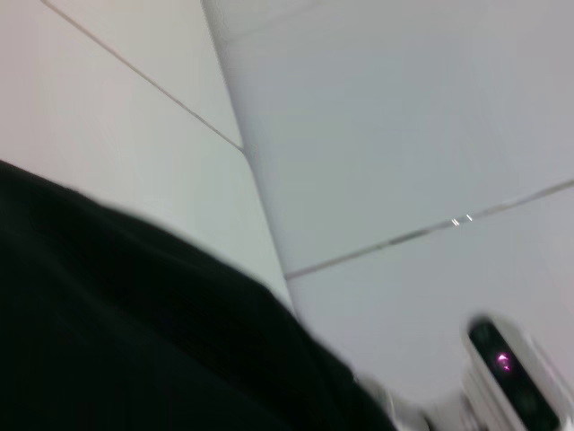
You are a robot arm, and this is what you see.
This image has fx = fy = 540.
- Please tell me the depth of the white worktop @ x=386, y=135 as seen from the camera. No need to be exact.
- 73 cm.
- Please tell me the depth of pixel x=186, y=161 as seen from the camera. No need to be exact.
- 53 cm.
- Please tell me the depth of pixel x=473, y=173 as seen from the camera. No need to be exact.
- 70 cm.
